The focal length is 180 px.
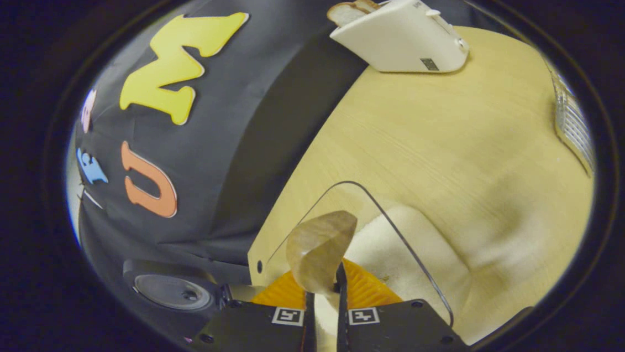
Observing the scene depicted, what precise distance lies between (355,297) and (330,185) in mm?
308

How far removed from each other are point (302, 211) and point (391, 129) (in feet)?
0.931

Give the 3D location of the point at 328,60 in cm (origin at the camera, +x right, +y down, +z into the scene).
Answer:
(3.3, -32.2, 35.8)

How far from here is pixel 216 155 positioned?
1.511 ft

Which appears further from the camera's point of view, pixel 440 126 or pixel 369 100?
pixel 369 100

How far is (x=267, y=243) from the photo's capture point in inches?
21.23

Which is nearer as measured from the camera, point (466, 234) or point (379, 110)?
point (466, 234)

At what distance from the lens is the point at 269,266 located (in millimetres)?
471

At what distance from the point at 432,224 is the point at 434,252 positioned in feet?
0.131

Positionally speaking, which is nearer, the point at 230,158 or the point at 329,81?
the point at 329,81

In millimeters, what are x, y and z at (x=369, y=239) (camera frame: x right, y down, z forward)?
(80, 98, 229)

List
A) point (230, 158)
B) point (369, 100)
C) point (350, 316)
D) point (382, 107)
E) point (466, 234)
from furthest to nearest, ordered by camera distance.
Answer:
point (230, 158)
point (369, 100)
point (382, 107)
point (466, 234)
point (350, 316)

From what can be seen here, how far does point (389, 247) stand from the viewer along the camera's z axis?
0.658 feet

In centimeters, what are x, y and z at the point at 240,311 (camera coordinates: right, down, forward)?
(-3.5, 6.8, 5.5)

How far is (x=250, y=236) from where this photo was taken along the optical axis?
76.1cm

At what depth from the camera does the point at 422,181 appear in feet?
0.702

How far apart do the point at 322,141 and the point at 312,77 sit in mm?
192

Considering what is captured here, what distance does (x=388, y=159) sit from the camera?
0.278 metres

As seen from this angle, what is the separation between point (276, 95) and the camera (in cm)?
39.5

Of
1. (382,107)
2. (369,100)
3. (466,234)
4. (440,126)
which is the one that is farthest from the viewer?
(369,100)

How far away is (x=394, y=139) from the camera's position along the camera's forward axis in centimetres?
27.9

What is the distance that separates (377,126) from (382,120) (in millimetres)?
16

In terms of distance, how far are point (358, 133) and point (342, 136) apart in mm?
51
